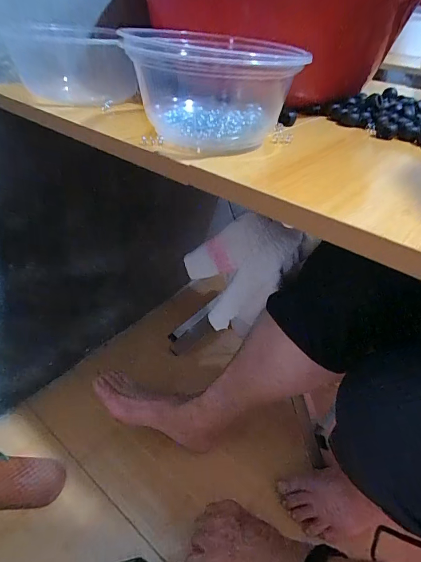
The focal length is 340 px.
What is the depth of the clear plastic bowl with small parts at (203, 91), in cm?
28.4
